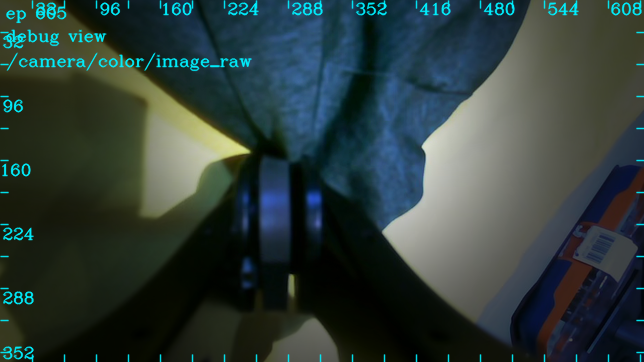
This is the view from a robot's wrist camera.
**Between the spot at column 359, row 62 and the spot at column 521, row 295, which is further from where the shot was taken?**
the spot at column 521, row 295

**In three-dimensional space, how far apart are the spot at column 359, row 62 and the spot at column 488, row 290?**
22.0 cm

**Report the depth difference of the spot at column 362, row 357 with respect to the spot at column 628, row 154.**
-31.3 cm

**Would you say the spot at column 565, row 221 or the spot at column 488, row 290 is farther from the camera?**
the spot at column 565, row 221

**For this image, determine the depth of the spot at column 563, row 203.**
31.5 cm

